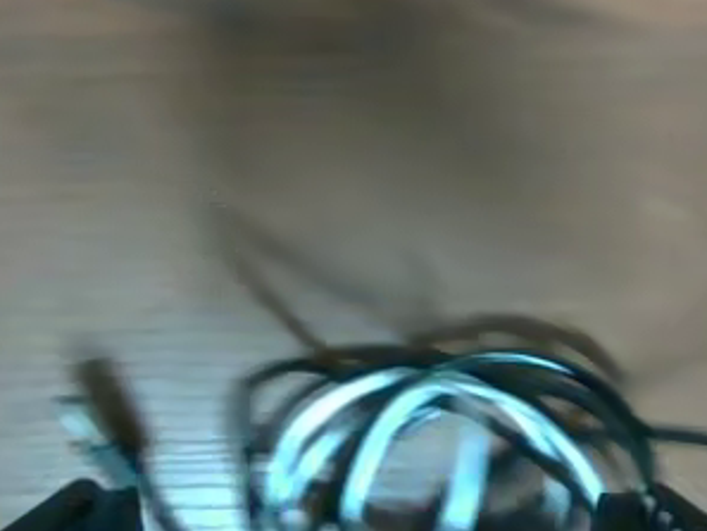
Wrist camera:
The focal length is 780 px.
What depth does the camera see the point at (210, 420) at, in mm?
around 209mm

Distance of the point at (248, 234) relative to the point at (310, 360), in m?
around 0.038m

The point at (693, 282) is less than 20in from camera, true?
yes

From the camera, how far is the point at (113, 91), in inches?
around 8.1in

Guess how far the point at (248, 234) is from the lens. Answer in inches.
around 8.2in

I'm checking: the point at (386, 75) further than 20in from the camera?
no

